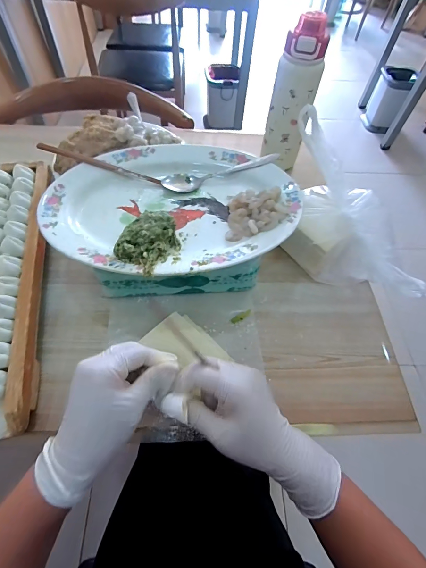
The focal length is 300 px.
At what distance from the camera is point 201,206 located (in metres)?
0.442

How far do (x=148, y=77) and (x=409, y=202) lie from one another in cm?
159.9

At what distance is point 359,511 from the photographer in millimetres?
277

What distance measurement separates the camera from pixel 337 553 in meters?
0.281

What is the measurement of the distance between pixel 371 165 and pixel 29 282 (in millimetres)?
2327

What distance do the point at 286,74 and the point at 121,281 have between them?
1.356 feet

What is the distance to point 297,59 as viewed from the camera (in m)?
0.448

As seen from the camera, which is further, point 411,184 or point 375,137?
point 375,137

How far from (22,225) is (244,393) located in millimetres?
415

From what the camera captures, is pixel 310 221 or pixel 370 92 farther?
pixel 370 92

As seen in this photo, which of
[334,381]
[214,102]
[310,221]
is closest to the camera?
[334,381]

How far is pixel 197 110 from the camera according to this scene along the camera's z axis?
217.6 cm

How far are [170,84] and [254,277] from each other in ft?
5.232

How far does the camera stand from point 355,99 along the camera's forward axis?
2.352m

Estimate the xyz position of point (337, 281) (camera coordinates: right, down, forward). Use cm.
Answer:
(19.5, -0.3, 47.1)

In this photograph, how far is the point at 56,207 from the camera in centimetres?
40.1

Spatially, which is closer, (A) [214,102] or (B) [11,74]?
(B) [11,74]

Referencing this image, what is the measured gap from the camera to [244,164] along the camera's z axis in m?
0.472

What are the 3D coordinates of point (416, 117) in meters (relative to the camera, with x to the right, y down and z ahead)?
(1.482, -1.216, 2.187)

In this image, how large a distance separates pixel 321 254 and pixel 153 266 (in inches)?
9.88

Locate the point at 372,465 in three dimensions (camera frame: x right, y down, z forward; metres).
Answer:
(0.697, 0.790, 1.313)

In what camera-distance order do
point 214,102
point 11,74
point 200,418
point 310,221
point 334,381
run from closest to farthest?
1. point 200,418
2. point 334,381
3. point 310,221
4. point 11,74
5. point 214,102

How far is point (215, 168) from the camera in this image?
0.473m
